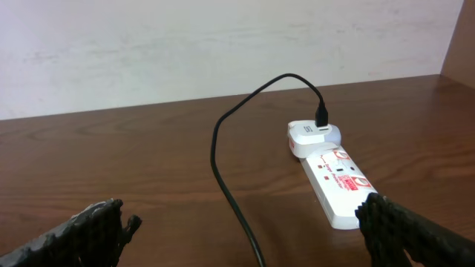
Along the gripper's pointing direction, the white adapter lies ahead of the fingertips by 168 millimetres.
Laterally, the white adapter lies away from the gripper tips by 129 millimetres to the right.
